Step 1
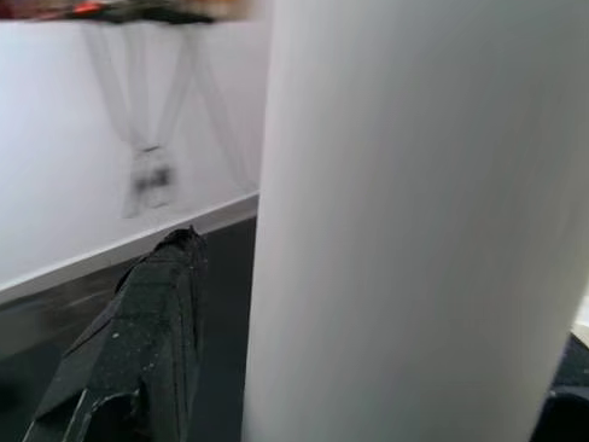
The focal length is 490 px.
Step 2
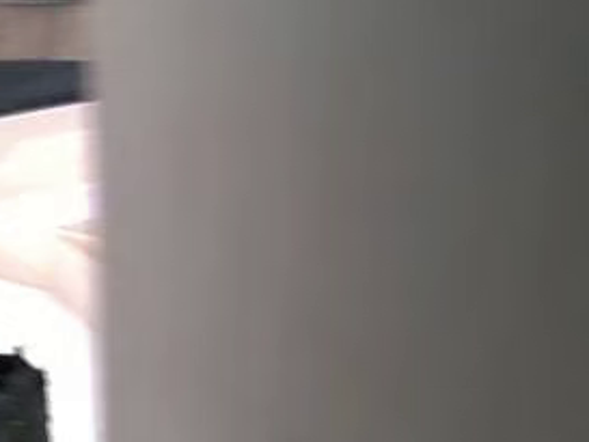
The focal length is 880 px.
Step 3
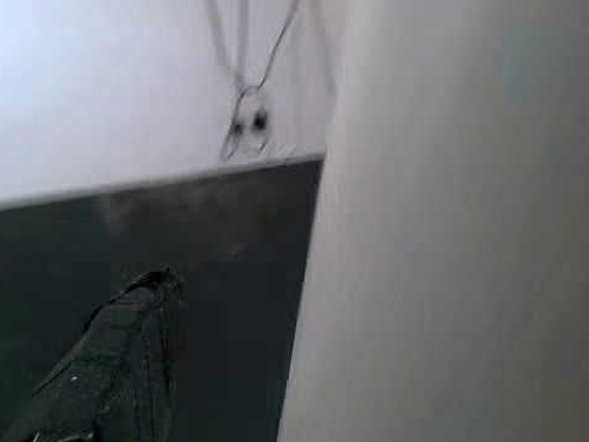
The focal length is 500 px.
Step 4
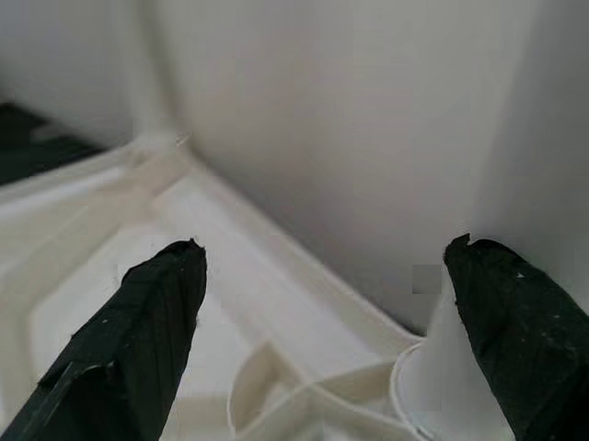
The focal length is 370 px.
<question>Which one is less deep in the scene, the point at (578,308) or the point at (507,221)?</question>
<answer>point at (578,308)</answer>
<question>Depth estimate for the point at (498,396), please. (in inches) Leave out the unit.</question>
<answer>3.1</answer>
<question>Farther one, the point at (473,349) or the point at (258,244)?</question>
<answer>point at (258,244)</answer>
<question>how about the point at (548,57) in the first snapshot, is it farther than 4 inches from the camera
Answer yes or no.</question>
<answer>No.</answer>
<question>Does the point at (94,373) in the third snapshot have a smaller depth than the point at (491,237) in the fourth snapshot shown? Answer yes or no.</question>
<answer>Yes.</answer>
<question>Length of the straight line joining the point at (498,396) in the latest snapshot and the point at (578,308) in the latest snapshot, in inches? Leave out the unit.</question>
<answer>1.0</answer>
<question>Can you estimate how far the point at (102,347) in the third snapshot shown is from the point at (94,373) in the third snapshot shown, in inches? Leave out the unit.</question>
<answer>0.2</answer>
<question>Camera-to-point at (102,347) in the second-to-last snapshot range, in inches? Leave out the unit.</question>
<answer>2.8</answer>
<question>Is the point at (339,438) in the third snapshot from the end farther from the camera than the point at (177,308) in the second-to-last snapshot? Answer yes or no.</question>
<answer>No.</answer>
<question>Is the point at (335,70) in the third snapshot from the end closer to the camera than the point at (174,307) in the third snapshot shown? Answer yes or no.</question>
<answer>Yes.</answer>
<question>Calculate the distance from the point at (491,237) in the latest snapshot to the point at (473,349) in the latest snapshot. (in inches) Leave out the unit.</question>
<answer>1.1</answer>
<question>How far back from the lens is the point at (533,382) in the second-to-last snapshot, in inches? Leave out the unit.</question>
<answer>2.1</answer>
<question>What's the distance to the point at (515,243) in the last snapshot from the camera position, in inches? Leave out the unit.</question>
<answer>3.6</answer>
